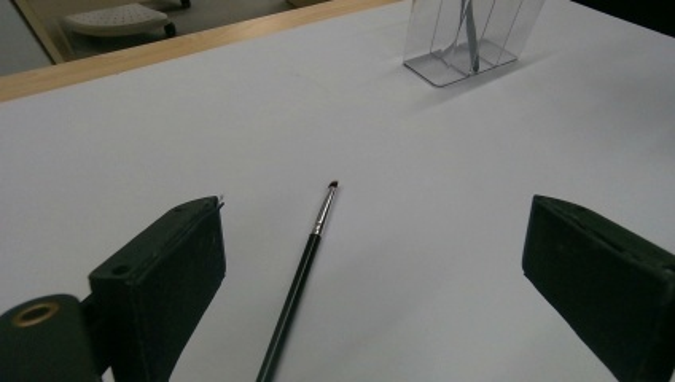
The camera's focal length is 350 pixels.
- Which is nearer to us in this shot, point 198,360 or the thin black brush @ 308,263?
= point 198,360
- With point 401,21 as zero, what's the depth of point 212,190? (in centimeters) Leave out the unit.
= -19.5
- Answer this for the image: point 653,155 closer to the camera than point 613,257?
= No
